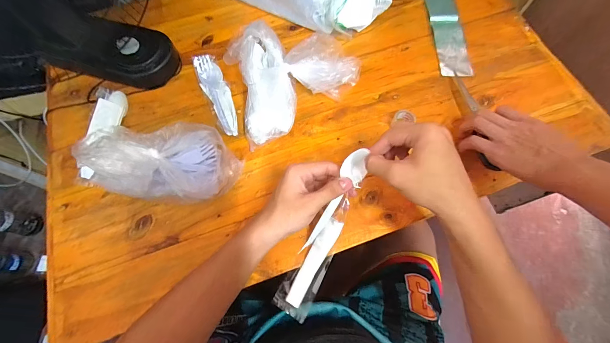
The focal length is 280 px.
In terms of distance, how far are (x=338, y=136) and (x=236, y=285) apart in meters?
0.263

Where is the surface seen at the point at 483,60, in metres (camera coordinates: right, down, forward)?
(0.320, -0.200, 0.499)

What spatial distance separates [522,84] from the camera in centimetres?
47.3

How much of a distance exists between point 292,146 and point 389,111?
0.565ft

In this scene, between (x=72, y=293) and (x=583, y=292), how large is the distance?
1.481 m

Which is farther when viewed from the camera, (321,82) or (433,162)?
(321,82)

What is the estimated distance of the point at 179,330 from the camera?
303 millimetres

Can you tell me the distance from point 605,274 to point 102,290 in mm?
1510

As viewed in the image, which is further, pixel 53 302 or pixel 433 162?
pixel 53 302

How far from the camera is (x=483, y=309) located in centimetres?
27.9

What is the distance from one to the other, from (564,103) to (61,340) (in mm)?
816

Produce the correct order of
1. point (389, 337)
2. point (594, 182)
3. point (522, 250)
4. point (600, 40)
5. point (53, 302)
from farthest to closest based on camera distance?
point (522, 250) > point (600, 40) > point (389, 337) > point (53, 302) > point (594, 182)

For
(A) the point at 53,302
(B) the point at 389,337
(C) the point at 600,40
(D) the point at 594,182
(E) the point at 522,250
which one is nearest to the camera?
(D) the point at 594,182

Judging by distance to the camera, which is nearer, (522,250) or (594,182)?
(594,182)

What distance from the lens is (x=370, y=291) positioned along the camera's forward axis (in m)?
0.523

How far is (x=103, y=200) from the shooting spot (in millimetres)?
415

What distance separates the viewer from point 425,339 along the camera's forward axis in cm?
45.9

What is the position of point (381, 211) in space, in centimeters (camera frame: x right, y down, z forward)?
(11.0, 5.8, 40.2)

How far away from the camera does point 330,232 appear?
36.8 cm

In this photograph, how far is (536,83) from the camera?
47.4cm

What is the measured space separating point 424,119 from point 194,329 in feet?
1.442

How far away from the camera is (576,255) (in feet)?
3.368

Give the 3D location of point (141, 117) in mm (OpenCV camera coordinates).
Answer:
(-273, -90, 466)
